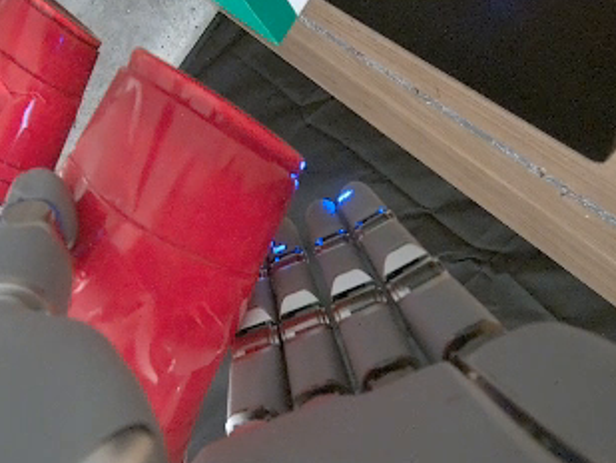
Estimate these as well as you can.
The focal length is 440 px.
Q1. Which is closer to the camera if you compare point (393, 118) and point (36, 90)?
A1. Point (36, 90), I think.

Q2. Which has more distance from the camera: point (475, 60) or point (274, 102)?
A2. That would be point (274, 102).

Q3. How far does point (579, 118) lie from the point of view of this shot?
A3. 4.6 inches from the camera.

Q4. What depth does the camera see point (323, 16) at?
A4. It's about 20.2 inches away.

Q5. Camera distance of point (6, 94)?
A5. Somewhere near 10.6 inches.

